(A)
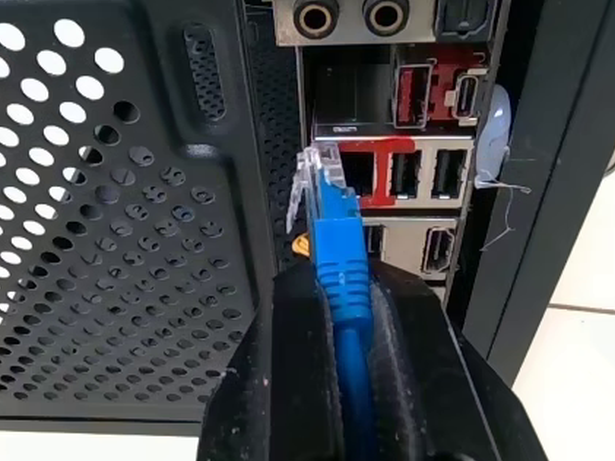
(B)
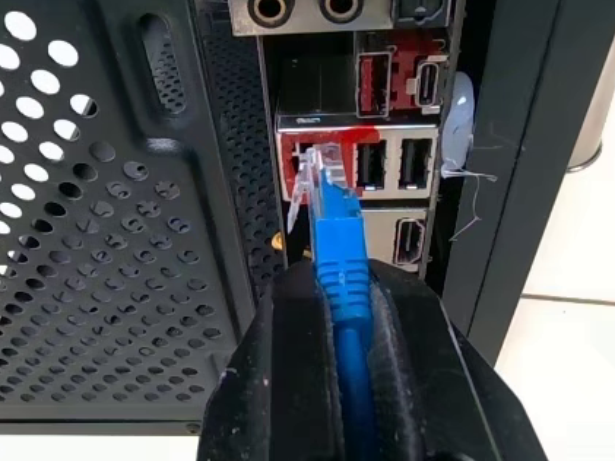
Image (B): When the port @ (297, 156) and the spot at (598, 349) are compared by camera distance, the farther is the spot at (598, 349).
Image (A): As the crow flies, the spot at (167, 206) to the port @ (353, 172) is 39 millimetres.
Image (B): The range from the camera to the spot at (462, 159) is 108 millimetres.
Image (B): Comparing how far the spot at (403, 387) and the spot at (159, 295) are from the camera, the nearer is the spot at (403, 387).
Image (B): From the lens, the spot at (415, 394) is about 62 millimetres away.
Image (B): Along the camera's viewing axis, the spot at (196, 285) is 137 millimetres out.
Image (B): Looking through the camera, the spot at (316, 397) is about 62 millimetres away.
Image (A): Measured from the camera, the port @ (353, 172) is 115 millimetres away.
